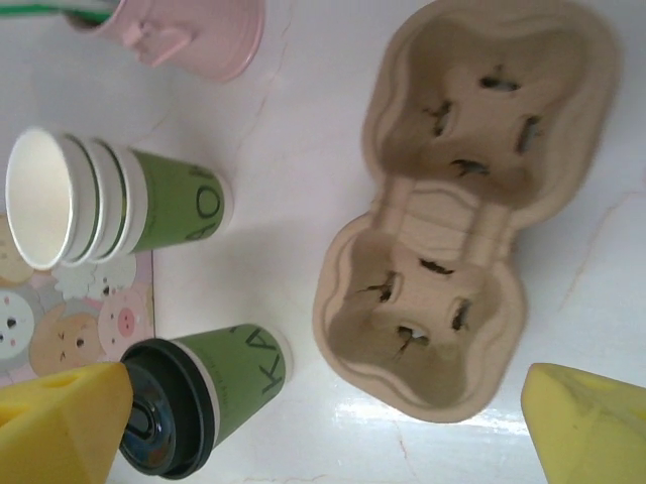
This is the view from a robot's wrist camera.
Camera distance of the takeout coffee @ (x=240, y=385)?
=> 26.4 cm
Less than 20 cm from the camera: is that where the point at (x=306, y=193) is?
=> no
Between the point at (x=591, y=415) and the point at (x=120, y=315), what's the distance?
=> 39.4 cm
I need to know which is nearer the camera, the point at (x=331, y=350) or the point at (x=120, y=315).
=> the point at (x=331, y=350)
What's farther from the viewpoint: the point at (x=143, y=296) or the point at (x=78, y=27)?
=> the point at (x=143, y=296)
Camera distance of the point at (x=591, y=415)?
=> 7.2 cm
